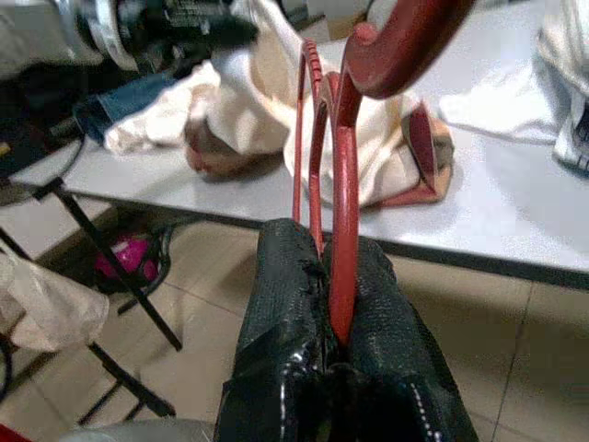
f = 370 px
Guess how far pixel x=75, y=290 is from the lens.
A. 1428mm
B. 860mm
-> B
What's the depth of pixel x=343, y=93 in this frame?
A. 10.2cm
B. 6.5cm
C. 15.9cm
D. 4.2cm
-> B
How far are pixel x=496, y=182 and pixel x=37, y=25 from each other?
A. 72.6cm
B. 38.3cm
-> B
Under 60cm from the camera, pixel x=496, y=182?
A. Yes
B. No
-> A
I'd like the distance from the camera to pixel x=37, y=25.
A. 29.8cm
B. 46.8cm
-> A
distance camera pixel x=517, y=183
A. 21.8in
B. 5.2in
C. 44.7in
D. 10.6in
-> D
